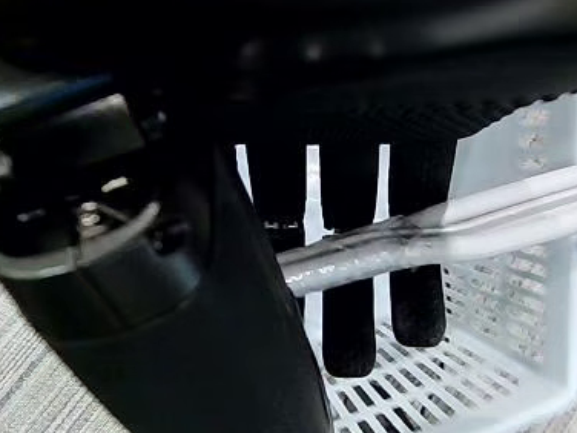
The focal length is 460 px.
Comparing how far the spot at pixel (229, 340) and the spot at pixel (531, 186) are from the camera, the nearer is the spot at pixel (229, 340).
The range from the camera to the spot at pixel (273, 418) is 7.0 cm.
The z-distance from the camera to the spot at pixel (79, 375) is 5.8 cm.
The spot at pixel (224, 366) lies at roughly 6.1 cm from the camera.
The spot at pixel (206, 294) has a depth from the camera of 5.5 cm.
